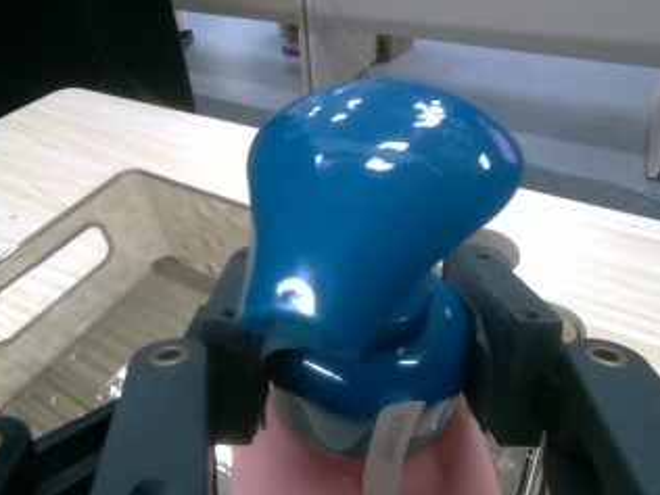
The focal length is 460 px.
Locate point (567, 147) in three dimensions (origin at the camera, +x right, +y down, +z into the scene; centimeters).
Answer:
(84.1, -35.6, 163.0)

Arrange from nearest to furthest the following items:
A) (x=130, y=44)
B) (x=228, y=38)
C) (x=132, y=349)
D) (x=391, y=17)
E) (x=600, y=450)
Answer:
(x=600, y=450)
(x=132, y=349)
(x=130, y=44)
(x=391, y=17)
(x=228, y=38)

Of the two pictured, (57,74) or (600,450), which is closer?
(600,450)

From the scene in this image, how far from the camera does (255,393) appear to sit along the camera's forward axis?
2.89 inches

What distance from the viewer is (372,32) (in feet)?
5.23

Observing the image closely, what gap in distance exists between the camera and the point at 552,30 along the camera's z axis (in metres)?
1.33

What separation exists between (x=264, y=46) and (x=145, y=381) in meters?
2.67

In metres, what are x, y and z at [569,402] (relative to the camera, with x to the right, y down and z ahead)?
(0.034, 0.022, 0.066)

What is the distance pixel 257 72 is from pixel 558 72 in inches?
55.20

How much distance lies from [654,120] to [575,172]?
16.14 inches

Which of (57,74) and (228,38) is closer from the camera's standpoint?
(57,74)

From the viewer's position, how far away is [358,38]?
75.97 inches

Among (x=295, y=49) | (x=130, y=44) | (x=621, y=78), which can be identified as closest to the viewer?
(x=130, y=44)

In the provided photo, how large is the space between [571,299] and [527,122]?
5.527ft

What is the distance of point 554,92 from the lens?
1933 mm

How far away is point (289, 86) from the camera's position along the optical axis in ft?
6.86

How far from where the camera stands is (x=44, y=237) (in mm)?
243

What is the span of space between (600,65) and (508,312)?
2.50 m

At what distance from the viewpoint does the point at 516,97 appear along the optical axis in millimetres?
1923

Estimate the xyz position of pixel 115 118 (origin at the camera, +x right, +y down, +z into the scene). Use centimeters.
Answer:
(-24.0, -14.5, 50.0)

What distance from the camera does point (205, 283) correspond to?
12.19 inches

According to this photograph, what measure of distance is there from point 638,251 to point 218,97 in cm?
200.7

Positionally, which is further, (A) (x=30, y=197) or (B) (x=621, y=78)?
(B) (x=621, y=78)
